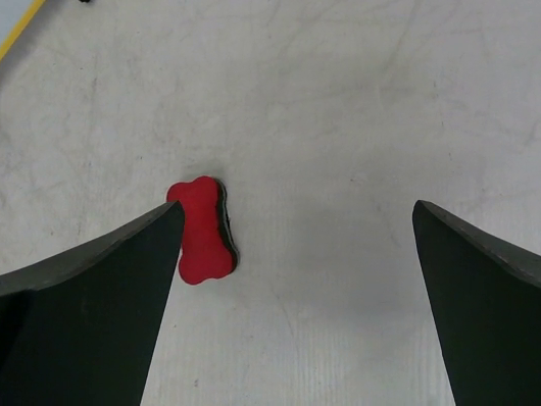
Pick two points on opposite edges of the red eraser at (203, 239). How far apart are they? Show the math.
True span ≈ 6.7 cm
Endpoints: (193, 181), (211, 277)
Span in pixels = √((211 − 193)² + (277 − 181)²) = 98 px
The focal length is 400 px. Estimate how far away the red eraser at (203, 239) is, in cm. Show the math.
Distance from the camera = focal length × true span / span in pixels = 400 × 6.7 / 98 = 27.3 cm
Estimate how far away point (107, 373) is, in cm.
9.4
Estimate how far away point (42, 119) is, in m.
0.334
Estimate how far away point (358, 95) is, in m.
0.287
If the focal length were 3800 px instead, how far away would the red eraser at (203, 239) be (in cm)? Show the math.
Distance from the camera = focal length × true span / span in pixels = 3800 × 6.7 / 98 = 259.8 cm
